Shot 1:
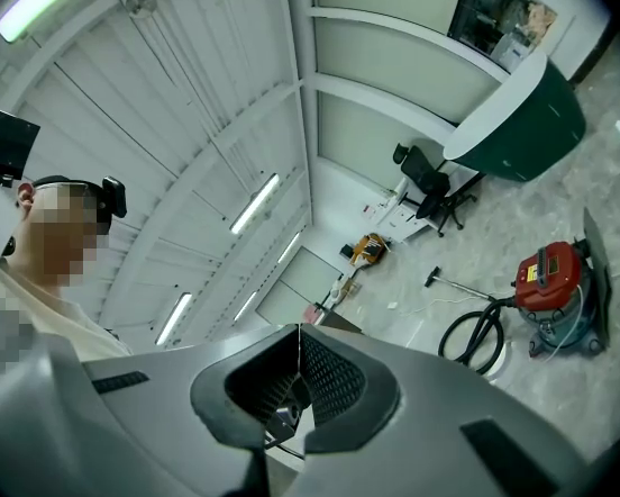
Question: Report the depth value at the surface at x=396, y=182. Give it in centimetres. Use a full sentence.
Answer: The camera is separated from the surface at x=396, y=182 by 285 centimetres.

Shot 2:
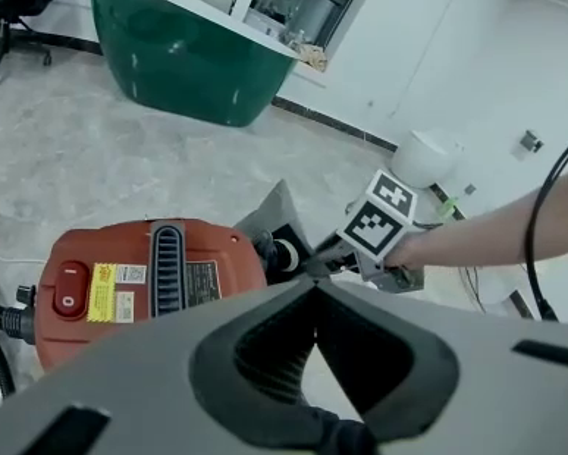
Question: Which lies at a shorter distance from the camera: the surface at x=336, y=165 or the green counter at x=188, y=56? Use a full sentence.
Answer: From the camera's viewpoint, the closer of the surface at x=336, y=165 and the green counter at x=188, y=56 is the green counter at x=188, y=56.

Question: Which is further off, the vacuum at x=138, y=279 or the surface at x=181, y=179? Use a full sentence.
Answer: Between the surface at x=181, y=179 and the vacuum at x=138, y=279, the one that lies farther from the camera is the surface at x=181, y=179.

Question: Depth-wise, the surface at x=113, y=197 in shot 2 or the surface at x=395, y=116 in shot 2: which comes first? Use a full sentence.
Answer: Of the surface at x=113, y=197 in shot 2 and the surface at x=395, y=116 in shot 2, nearest the camera position is the surface at x=113, y=197 in shot 2.

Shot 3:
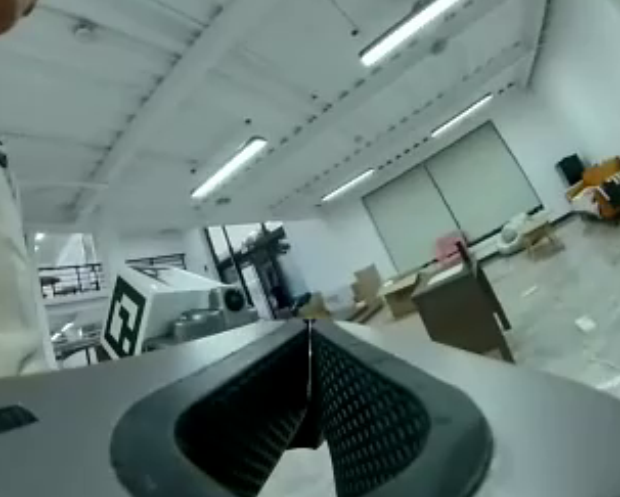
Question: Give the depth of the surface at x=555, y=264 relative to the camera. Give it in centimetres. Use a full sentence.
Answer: Seen from the camera, the surface at x=555, y=264 lies at a depth of 332 centimetres.

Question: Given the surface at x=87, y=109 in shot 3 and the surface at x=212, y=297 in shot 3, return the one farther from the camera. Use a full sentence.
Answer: In terms of distance to the camera, between the surface at x=87, y=109 in shot 3 and the surface at x=212, y=297 in shot 3 the larger belongs to the surface at x=87, y=109 in shot 3.

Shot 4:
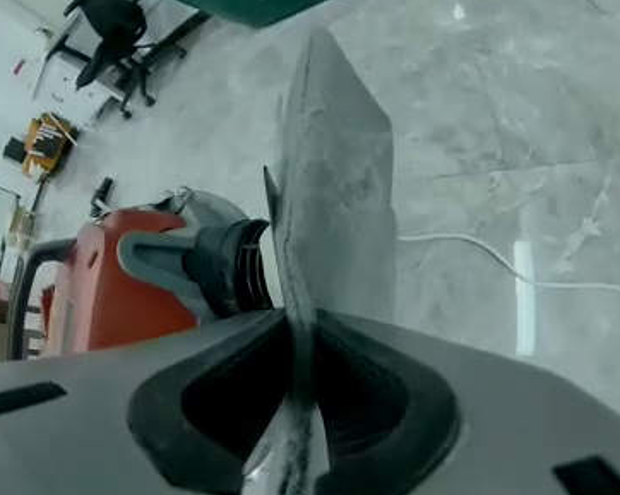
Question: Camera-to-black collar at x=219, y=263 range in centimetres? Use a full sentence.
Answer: By my estimate, the black collar at x=219, y=263 is 14 centimetres from the camera.

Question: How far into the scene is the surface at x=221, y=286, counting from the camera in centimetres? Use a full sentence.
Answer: The surface at x=221, y=286 lies at roughly 13 centimetres from the camera.

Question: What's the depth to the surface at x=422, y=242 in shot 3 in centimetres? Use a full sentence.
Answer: Measured from the camera, the surface at x=422, y=242 in shot 3 is 642 centimetres away.

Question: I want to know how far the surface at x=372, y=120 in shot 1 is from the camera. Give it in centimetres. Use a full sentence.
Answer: The picture puts the surface at x=372, y=120 in shot 1 at a depth of 206 centimetres.

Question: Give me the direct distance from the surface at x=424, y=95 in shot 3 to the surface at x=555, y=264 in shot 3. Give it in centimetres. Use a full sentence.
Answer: The straight-line distance between the surface at x=424, y=95 in shot 3 and the surface at x=555, y=264 in shot 3 is 290 centimetres.

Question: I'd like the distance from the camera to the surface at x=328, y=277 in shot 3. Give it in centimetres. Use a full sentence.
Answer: The surface at x=328, y=277 in shot 3 is at a depth of 601 centimetres.

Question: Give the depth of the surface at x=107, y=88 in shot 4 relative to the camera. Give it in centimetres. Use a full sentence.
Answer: The surface at x=107, y=88 in shot 4 sits 144 centimetres from the camera.

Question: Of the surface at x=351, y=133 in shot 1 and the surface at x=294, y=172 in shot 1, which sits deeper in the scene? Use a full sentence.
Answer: Between the surface at x=351, y=133 in shot 1 and the surface at x=294, y=172 in shot 1, the one lying at greater depth is the surface at x=294, y=172 in shot 1.

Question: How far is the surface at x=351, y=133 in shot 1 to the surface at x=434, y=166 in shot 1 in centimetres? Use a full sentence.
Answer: From the surface at x=351, y=133 in shot 1 to the surface at x=434, y=166 in shot 1 it is 141 centimetres.

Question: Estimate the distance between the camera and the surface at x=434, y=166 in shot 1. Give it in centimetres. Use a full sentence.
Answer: The surface at x=434, y=166 in shot 1 has a depth from the camera of 206 centimetres.

